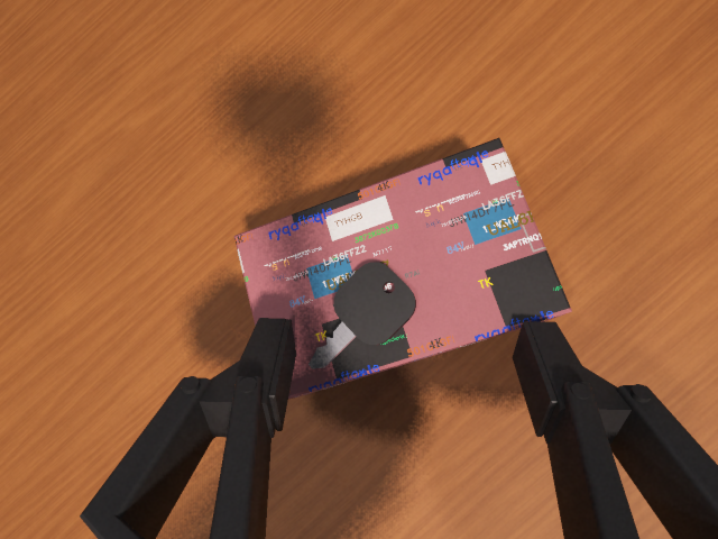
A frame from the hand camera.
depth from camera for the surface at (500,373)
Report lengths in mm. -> 173 mm.
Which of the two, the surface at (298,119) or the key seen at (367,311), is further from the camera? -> The surface at (298,119).
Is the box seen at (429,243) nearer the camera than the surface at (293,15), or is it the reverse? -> The box seen at (429,243).
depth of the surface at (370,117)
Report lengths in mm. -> 205 mm.
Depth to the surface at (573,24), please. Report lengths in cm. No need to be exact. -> 19 cm.
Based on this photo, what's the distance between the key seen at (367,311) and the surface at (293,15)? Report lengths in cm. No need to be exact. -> 16 cm.
